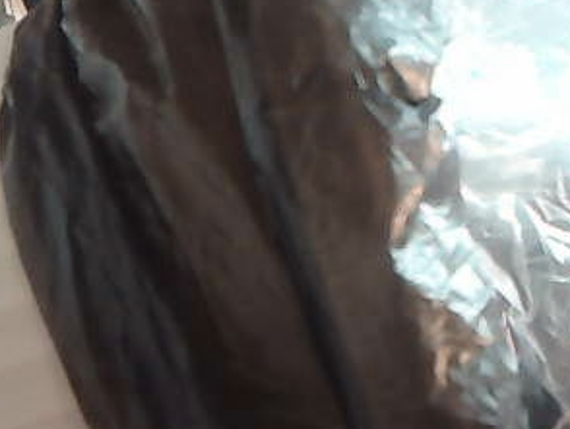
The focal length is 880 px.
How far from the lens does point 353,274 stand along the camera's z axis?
4.22 inches

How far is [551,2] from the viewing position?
0.606 feet

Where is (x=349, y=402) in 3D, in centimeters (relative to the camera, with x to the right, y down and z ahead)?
(0.8, 2.2, 10.7)

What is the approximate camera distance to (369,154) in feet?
0.36

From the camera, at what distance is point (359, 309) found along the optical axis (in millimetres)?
106

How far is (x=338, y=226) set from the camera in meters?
0.11

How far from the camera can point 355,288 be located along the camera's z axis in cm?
10.7

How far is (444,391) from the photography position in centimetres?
10.5

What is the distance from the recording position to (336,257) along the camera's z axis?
0.11 meters

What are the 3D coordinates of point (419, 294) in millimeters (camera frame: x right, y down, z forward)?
(17, 10, 108)

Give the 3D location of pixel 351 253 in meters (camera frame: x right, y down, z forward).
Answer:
(0.008, 0.005, 0.108)

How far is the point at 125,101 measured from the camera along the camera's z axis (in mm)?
125
